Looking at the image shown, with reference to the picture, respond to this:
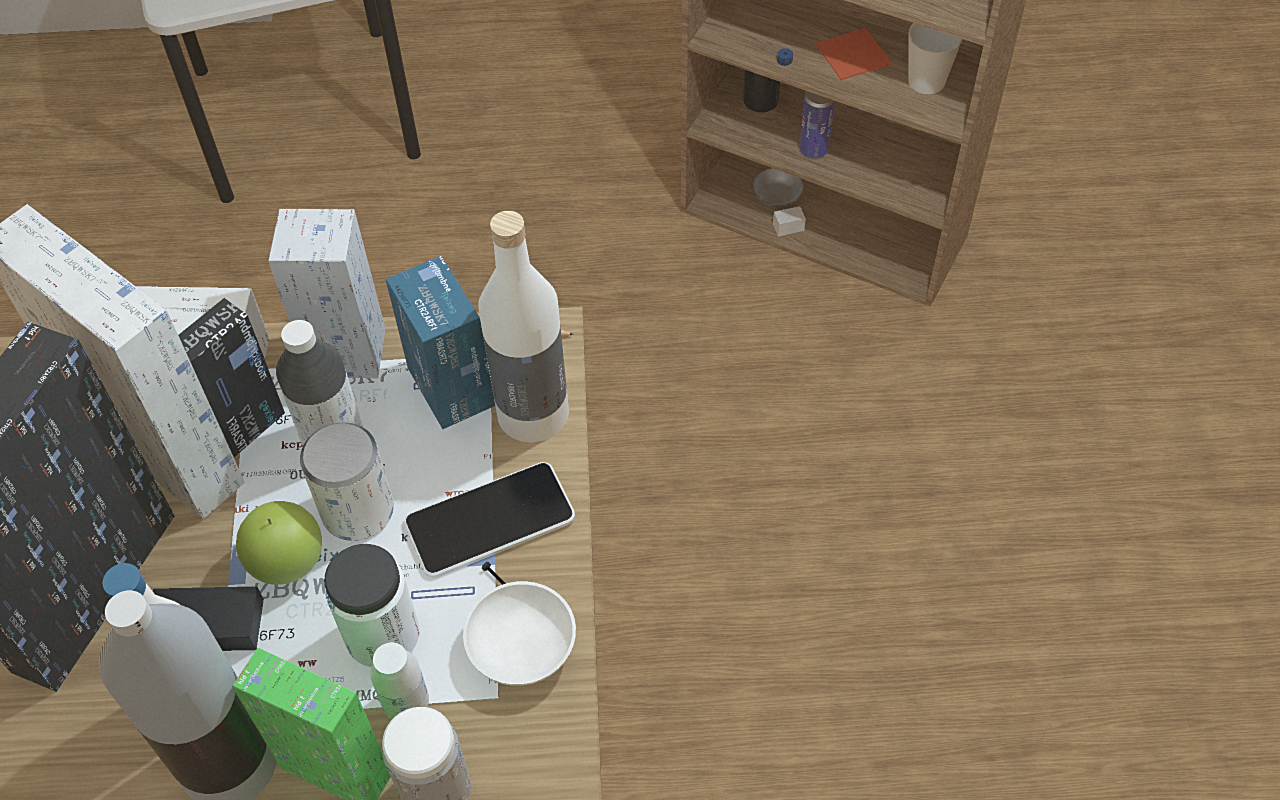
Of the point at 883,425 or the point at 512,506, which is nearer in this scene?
the point at 512,506

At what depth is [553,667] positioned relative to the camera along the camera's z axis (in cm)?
138.9

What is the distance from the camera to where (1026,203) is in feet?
9.55

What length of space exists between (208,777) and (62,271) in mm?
462

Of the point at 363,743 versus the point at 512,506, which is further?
the point at 512,506

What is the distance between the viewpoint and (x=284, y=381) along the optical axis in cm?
143.5

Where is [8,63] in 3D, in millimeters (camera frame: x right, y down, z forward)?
(-1356, -723, 3189)

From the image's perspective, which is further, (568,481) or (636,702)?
(636,702)

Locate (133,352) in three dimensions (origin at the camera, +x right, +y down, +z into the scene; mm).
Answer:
(-439, -41, 1286)

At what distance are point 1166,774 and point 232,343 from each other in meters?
1.57

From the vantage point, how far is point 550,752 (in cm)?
136.0

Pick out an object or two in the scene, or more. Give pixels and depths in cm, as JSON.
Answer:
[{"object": "box", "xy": [441, 341], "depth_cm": 144.8}]

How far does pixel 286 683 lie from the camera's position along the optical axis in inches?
47.34

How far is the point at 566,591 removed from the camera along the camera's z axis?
1453 mm

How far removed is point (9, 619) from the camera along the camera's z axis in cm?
129.4

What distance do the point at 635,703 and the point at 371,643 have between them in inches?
40.73

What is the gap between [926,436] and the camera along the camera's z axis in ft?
8.55

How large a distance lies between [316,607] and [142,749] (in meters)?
0.20
